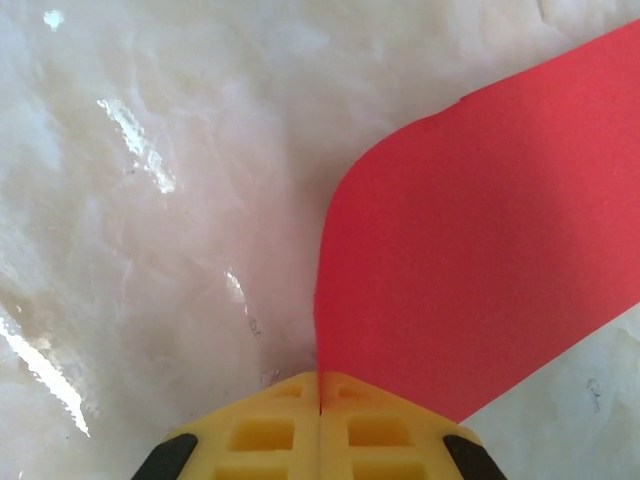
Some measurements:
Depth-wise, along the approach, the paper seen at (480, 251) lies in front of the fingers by 46 millimeters.
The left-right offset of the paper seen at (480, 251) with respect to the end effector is 52 millimeters right.
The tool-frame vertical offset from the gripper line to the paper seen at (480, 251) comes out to 14 millimeters up.
